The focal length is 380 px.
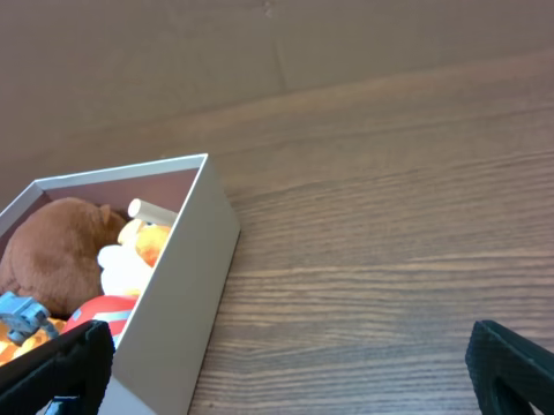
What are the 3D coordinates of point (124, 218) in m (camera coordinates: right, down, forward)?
(-0.157, 0.011, 0.388)

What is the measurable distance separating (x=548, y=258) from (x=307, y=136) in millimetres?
304

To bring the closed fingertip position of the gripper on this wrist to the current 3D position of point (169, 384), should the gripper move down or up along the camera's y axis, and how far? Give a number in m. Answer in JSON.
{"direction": "down", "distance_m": 0.075}

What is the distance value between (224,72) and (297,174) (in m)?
0.27

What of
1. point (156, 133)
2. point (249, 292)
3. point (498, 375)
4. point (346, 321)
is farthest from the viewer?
point (156, 133)

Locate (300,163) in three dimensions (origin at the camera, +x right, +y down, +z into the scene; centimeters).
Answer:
(2.8, -5.3, 44.7)

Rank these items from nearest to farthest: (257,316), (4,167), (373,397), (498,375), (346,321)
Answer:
(498,375), (373,397), (346,321), (257,316), (4,167)

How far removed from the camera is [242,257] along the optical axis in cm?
35.1

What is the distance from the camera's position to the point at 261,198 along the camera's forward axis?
0.41m

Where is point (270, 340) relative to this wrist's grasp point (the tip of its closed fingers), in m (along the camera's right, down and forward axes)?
(-0.007, 0.064, 0.183)

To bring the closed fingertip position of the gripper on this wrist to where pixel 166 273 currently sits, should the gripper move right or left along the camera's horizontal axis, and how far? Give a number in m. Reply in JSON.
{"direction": "left", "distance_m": 0.072}

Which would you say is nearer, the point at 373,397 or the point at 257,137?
the point at 373,397

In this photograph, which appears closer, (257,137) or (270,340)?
(270,340)

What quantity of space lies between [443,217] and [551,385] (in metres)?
0.28

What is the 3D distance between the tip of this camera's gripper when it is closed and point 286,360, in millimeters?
183

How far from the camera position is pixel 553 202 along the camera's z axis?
0.31m

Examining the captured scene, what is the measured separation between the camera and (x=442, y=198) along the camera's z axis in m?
0.34

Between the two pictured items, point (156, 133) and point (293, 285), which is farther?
point (156, 133)

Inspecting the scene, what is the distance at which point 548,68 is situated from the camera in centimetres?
47.1

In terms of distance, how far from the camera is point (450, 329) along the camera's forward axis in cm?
24.9

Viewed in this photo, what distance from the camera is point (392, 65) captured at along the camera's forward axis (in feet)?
1.85

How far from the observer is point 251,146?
511 mm

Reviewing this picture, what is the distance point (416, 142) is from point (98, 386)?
1.325 feet

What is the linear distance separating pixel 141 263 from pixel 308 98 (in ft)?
1.34

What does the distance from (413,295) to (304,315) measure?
8.3cm

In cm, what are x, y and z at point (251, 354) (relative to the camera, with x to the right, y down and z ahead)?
(-1.9, 10.7, 27.3)

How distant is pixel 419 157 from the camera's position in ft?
1.31
